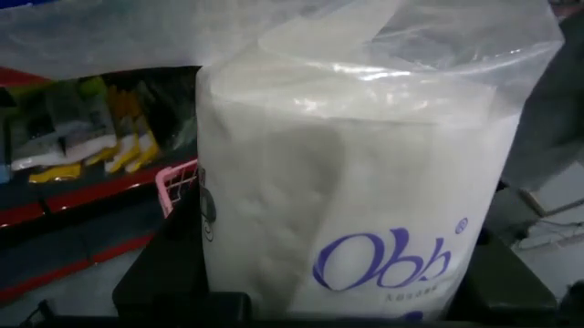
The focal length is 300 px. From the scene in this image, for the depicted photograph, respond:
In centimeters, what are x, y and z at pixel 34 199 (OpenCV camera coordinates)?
(-59.6, 7.7, 69.0)

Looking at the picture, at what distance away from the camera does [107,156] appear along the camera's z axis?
0.744m

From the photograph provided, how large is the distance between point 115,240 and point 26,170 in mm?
411

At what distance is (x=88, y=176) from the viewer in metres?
0.742

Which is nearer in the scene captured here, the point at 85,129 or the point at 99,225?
the point at 85,129

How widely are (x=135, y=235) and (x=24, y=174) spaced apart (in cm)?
42.7

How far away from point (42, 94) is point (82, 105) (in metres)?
0.086

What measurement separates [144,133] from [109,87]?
0.558 feet

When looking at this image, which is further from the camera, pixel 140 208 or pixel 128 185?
pixel 140 208

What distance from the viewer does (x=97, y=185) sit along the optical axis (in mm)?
743

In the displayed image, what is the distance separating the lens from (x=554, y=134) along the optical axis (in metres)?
0.760

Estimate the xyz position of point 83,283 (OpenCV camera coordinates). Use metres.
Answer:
(-0.679, 0.386, 0.973)

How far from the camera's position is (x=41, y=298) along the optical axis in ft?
3.036

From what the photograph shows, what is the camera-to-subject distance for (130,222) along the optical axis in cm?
105.2

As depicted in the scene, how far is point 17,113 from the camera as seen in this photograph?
698 mm

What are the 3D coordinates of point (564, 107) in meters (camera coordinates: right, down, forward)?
(0.660, -0.141, 0.722)

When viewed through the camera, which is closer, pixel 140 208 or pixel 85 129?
pixel 85 129

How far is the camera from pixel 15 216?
0.684m

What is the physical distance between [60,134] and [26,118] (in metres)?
0.088

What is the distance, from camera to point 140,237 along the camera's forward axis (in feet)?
3.440

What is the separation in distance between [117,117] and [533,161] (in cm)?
112.7
